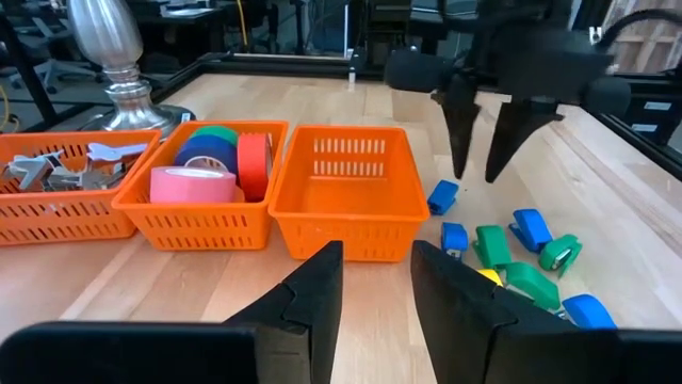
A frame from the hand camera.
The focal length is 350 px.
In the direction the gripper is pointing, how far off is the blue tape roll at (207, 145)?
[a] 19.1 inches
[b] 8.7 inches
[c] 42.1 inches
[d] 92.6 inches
b
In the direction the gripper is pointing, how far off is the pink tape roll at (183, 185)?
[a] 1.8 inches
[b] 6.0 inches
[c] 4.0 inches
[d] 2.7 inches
b
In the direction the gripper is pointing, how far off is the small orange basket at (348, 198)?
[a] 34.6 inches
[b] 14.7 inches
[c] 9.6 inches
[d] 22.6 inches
c
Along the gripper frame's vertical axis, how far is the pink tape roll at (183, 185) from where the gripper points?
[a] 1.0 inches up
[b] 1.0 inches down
b
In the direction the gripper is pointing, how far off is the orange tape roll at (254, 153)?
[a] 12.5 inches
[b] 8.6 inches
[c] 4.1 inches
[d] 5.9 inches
b
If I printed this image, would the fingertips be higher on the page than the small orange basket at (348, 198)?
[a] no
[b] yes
a
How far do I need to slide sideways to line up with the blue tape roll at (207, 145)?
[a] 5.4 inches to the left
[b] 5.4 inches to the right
a
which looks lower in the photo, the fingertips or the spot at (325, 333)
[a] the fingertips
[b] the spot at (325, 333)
b
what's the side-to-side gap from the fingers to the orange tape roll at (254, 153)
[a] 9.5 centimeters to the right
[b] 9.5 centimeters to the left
b
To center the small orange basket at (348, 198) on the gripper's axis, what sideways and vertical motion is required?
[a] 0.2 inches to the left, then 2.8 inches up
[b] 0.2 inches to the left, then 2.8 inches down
b
